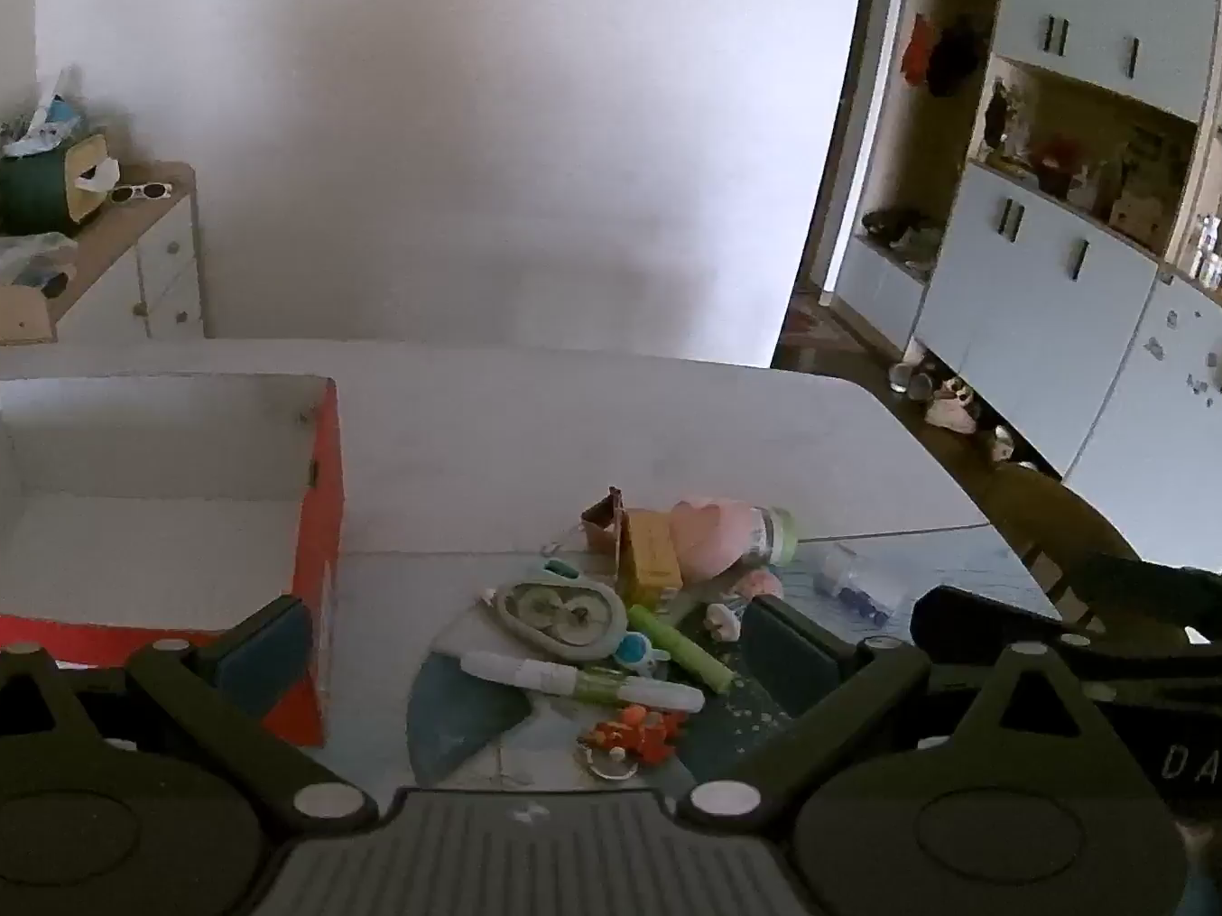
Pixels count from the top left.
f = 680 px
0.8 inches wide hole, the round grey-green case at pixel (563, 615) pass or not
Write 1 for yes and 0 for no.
0
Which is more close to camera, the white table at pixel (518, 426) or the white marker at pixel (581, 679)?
white marker
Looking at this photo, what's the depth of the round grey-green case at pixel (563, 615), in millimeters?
399
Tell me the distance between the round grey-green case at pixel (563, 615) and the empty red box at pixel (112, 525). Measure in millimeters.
333
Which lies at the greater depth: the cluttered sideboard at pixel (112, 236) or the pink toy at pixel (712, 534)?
cluttered sideboard
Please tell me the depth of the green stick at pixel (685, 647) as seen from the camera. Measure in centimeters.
39.8
